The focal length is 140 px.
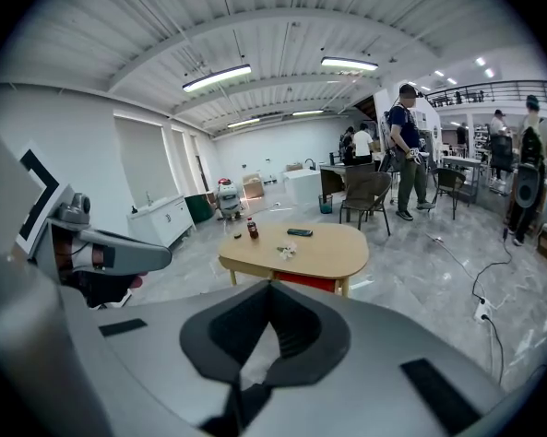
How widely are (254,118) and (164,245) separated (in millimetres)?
4983

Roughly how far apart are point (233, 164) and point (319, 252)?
5593 mm

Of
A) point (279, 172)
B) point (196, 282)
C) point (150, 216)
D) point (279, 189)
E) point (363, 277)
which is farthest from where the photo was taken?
point (279, 172)

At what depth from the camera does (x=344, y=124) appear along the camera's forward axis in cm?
473.4

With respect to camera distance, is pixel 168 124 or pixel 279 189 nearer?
pixel 168 124

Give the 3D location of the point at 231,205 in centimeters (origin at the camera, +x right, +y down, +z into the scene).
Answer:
(-82.5, -25.9, 263.0)

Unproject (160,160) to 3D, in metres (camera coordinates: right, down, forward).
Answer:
(-2.633, -1.322, 2.548)

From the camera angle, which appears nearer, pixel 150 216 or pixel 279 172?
pixel 150 216

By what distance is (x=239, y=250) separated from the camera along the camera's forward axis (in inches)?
35.57

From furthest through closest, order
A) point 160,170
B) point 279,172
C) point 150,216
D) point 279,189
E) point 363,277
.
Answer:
point 279,172 → point 279,189 → point 160,170 → point 150,216 → point 363,277

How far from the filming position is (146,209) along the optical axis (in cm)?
149.4

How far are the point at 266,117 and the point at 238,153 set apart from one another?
5.854 ft

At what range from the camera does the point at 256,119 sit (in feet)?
14.438

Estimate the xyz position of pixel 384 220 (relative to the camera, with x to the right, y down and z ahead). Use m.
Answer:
(1.498, 0.040, 1.600)

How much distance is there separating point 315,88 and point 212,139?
4198mm

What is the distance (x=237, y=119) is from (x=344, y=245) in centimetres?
548.5

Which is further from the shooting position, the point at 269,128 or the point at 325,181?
the point at 269,128

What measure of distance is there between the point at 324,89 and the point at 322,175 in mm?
3448

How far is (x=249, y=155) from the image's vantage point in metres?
5.288

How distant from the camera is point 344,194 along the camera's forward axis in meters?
2.226

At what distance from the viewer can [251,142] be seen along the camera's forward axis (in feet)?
16.719

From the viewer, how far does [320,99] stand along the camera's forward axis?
3.889 meters

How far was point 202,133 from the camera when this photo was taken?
4501 millimetres
